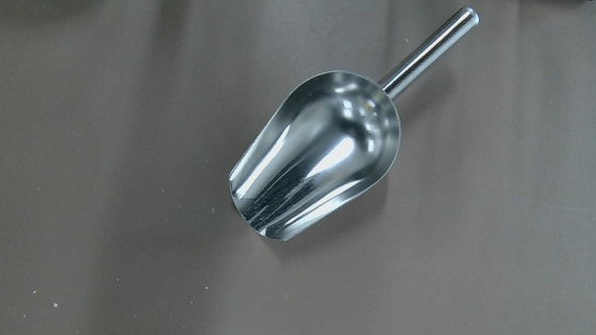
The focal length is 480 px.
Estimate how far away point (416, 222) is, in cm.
40.8
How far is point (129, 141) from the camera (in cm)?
39.7
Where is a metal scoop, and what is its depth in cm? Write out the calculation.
Pixel: (328, 143)
Endpoints: (313, 77), (398, 148)
Apparent span = √((398 − 313)² + (148 − 77)²) = 111 px
Real span ≈ 8.5 cm
Depth = focal length × real span ÷ apparent span = 480 × 8.5 ÷ 111 = 36.8 cm
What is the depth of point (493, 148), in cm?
42.0
